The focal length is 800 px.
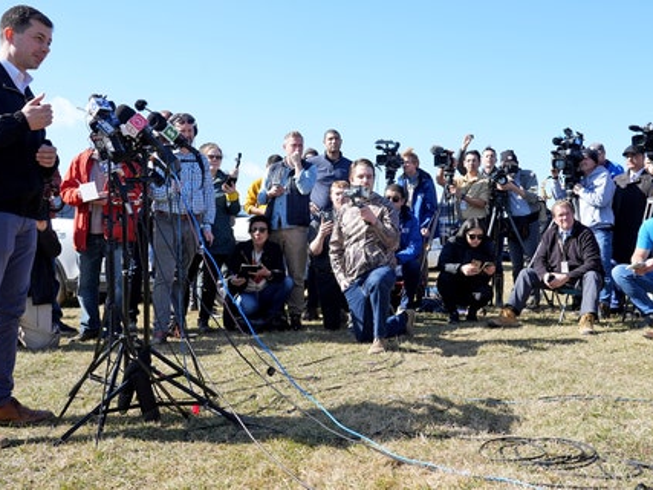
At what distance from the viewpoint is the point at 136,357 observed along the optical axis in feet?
11.9

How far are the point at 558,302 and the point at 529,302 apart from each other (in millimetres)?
324

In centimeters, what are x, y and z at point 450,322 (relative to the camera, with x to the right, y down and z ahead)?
(110, 69, 712)

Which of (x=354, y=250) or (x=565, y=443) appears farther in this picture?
(x=354, y=250)

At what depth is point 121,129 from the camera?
342cm

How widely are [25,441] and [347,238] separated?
3063mm

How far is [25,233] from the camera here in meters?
3.60

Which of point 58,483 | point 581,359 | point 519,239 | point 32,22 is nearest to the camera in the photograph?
point 58,483

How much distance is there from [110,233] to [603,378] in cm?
277

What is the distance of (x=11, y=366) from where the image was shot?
3715 millimetres

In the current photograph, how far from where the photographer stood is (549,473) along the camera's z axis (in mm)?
2884

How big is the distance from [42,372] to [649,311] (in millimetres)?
4546

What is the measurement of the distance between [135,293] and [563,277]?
3479 mm

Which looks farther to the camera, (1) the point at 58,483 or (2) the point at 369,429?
(2) the point at 369,429

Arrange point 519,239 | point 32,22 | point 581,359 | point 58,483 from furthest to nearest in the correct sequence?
point 519,239 → point 581,359 → point 32,22 → point 58,483

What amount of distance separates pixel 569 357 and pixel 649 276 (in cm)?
158

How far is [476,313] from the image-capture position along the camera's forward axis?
7.27 m

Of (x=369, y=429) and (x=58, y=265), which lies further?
(x=58, y=265)

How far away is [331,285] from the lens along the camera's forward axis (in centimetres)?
690

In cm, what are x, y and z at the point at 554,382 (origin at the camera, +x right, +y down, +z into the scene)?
(125, 75, 437)

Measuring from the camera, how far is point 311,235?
776 cm

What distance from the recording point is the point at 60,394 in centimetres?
431

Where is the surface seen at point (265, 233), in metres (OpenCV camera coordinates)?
(-0.52, -0.10, 6.91)
